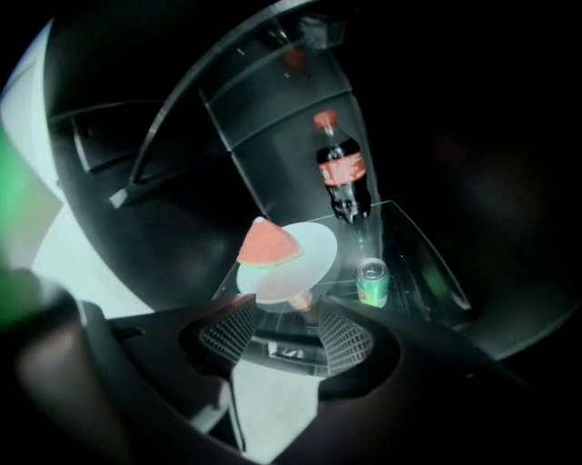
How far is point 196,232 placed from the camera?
0.196 meters

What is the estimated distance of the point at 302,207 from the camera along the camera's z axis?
1.086 ft

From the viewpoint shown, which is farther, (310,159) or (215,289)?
(310,159)

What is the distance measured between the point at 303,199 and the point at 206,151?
0.235 metres

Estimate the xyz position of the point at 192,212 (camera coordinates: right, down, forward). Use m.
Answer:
(-0.159, -0.030, 0.194)

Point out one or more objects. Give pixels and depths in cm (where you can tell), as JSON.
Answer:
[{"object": "white plate", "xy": [300, 259]}, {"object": "green can", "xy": [372, 282], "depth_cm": 21.6}, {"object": "cola bottle", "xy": [341, 173], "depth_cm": 16.2}, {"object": "red watermelon wedge", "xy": [268, 244], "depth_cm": 17.9}, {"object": "glass shelf", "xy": [400, 228]}]

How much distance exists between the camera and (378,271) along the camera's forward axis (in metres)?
0.219

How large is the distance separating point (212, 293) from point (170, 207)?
15.0 cm

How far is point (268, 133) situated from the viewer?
0.827 ft

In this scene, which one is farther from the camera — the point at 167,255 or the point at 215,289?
the point at 215,289

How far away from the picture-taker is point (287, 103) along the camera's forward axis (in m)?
0.211

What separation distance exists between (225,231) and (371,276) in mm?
286

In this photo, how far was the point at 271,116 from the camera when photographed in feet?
0.757

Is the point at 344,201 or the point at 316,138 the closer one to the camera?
the point at 344,201

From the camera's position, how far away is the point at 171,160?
16.5 centimetres

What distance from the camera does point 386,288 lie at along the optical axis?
222 millimetres

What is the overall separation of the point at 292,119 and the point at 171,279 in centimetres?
34.1

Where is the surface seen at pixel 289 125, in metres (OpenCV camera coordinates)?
(-0.002, -0.212, 0.236)
